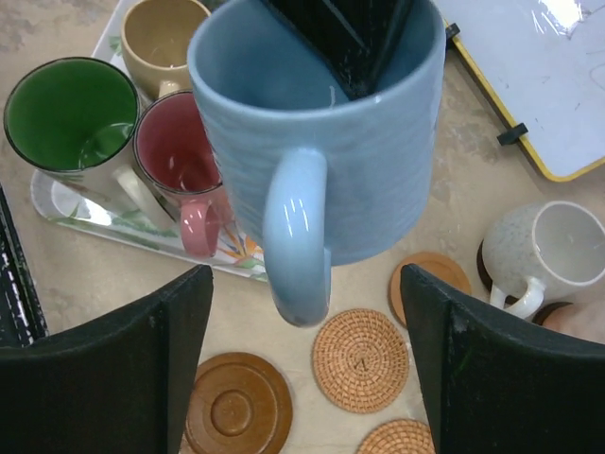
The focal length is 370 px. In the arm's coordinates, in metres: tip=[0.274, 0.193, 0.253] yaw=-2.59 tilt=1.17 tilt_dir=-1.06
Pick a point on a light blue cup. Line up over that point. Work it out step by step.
Light blue cup: at (326, 172)
Going straight down, the gripper lands at: (305, 271)
Gap right in the picture ~ 0.002 m
Gap up in the picture ~ 0.023 m
Picture right, in the arm's axes = (cos(yaw), sin(yaw)) = (cos(-2.59), sin(-2.59)) = (-0.852, -0.524)
Picture up, in the arm's axes = (-sin(yaw), cos(yaw)) = (0.524, -0.852)
Move = gap right * picture right + gap up * picture up = 0.002 * (-0.852, -0.524) + 0.023 * (0.524, -0.852) = (0.010, -0.021) m
Goal = tip + move = (0.274, 0.193) + (0.010, -0.021) = (0.284, 0.172) m
Length of the move = sqrt(0.010**2 + (-0.021)**2) = 0.023 m
Lined up before moving (within 0.02 m)? 0.023 >= 0.02, so no
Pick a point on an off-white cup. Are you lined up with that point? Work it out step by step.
Off-white cup: at (565, 257)
Going straight down, the gripper lands at: (305, 271)
Gap right in the picture ~ 0.279 m
Gap up in the picture ~ 0.050 m
Picture right, in the arm's axes = (cos(yaw), sin(yaw)) = (cos(-2.59), sin(-2.59)) = (-0.852, -0.524)
Picture up, in the arm's axes = (-sin(yaw), cos(yaw)) = (0.524, -0.852)
Move = gap right * picture right + gap up * picture up = 0.279 * (-0.852, -0.524) + 0.050 * (0.524, -0.852) = (-0.212, -0.189) m
Goal = tip + move = (0.274, 0.193) + (-0.212, -0.189) = (0.062, 0.004) m
Length of the move = sqrt((-0.212)**2 + (-0.189)**2) = 0.284 m
Lined up (within 0.02 m)? 0.284 >= 0.02, so no
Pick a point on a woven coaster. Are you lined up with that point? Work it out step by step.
Woven coaster: at (360, 352)
Going straight down, the gripper lands at: (305, 271)
Gap right in the picture ~ 0.076 m
Gap up in the picture ~ -0.040 m
Picture right, in the arm's axes = (cos(yaw), sin(yaw)) = (cos(-2.59), sin(-2.59)) = (-0.852, -0.524)
Picture up, in the arm's axes = (-sin(yaw), cos(yaw)) = (0.524, -0.852)
Move = gap right * picture right + gap up * picture up = 0.076 * (-0.852, -0.524) + (-0.040) * (0.524, -0.852) = (-0.086, -0.006) m
Goal = tip + move = (0.274, 0.193) + (-0.086, -0.006) = (0.188, 0.187) m
Length of the move = sqrt((-0.086)**2 + (-0.006)**2) = 0.086 m
Lined up (within 0.02 m)? 0.086 >= 0.02, so no
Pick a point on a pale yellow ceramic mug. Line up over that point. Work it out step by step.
Pale yellow ceramic mug: at (158, 27)
Going straight down, the gripper lands at: (305, 271)
Gap right in the picture ~ -0.133 m
Gap up in the picture ~ 0.269 m
Picture right, in the arm's axes = (cos(yaw), sin(yaw)) = (cos(-2.59), sin(-2.59)) = (-0.852, -0.524)
Picture up, in the arm's axes = (-sin(yaw), cos(yaw)) = (0.524, -0.852)
Move = gap right * picture right + gap up * picture up = -0.133 * (-0.852, -0.524) + 0.269 * (0.524, -0.852) = (0.254, -0.159) m
Goal = tip + move = (0.274, 0.193) + (0.254, -0.159) = (0.528, 0.034) m
Length of the move = sqrt(0.254**2 + (-0.159)**2) = 0.300 m
Lined up before moving (within 0.02 m)? 0.300 >= 0.02, so no
